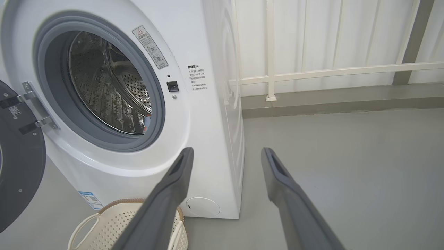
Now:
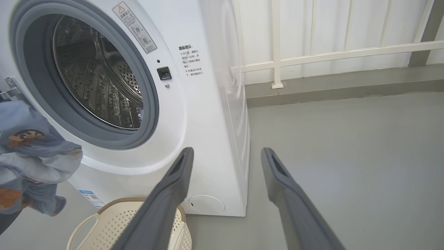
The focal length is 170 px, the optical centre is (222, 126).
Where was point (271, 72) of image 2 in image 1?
[265, 86]
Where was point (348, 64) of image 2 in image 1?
[337, 80]
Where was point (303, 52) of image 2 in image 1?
[295, 69]
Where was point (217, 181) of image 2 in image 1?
[213, 184]
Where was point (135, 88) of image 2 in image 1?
[138, 96]
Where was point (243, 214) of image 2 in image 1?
[237, 217]
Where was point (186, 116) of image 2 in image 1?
[189, 124]
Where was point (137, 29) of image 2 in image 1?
[152, 48]
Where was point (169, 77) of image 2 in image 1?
[177, 90]
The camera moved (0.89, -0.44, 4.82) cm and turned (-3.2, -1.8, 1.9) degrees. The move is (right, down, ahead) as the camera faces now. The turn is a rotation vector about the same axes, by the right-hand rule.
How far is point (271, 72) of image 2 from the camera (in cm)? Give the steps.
In image 1: (265, 86)
Lens distortion: small
Without the rotation = (265, 86) rotated by (3.2, 1.8, -1.9) degrees = (270, 74)
Disparity in y = 74 − 72 = 2 px, too small to triangulate
Depth by eye ≈ 112.8 cm
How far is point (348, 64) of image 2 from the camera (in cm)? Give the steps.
In image 1: (337, 80)
Lens distortion: small
Without the rotation = (337, 80) rotated by (3.2, 1.8, -1.9) degrees = (345, 64)
Disparity in x = 345 − 348 = -3 px, too small to triangulate
Depth by eye ≈ 107.1 cm
